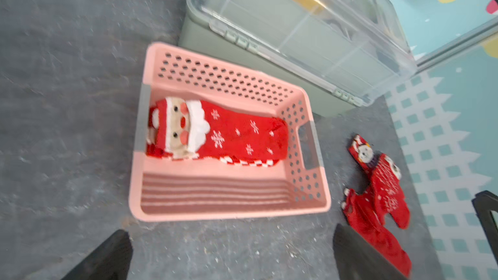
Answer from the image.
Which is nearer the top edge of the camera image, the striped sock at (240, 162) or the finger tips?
The striped sock at (240, 162)
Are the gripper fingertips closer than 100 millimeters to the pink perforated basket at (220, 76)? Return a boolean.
False
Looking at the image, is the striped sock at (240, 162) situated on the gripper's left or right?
right
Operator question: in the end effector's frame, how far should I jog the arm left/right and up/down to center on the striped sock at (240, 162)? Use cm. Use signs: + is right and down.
(1.6, 13.8)
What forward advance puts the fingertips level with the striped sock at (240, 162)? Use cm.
23.7
